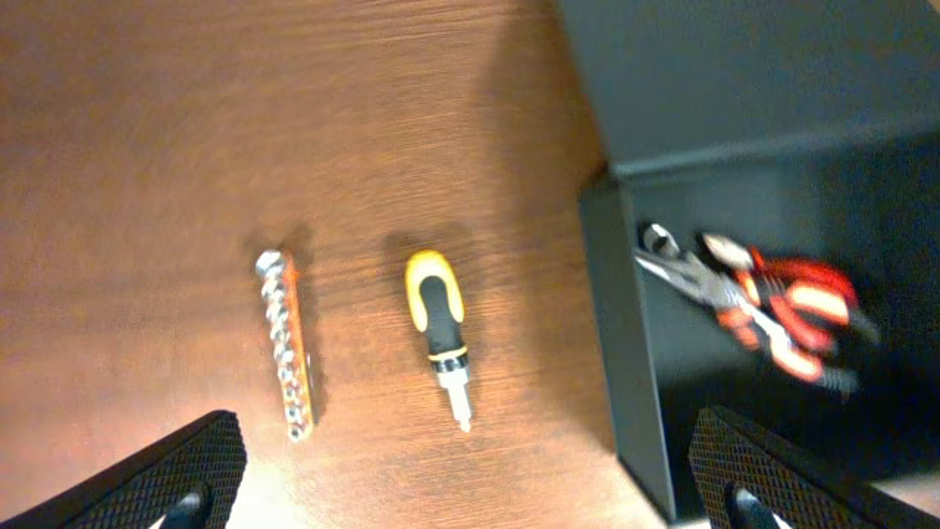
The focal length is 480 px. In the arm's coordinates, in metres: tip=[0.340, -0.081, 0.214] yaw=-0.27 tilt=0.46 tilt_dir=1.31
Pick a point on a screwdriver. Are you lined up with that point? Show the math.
Screwdriver: at (435, 301)
Where the gripper would land: (471, 316)
Gap right in the picture ≈ -0.022 m
Gap up in the picture ≈ 0.012 m
Picture right, in the arm's axes = (cos(yaw), sin(yaw)) = (cos(-0.27), sin(-0.27)) = (0.964, -0.267)
Picture up, in the arm's axes = (-sin(yaw), cos(yaw)) = (0.267, 0.964)
Move = gap right * picture right + gap up * picture up = -0.022 * (0.964, -0.267) + 0.012 * (0.267, 0.964) = (-0.018, 0.017) m
New position = tip + move = (0.340, -0.081) + (-0.018, 0.017) = (0.322, -0.064) m
Length of the move = sqrt((-0.018)^2 + 0.017^2) = 0.025 m
Lined up (within 0.02 m)? 0.025 >= 0.02, so no
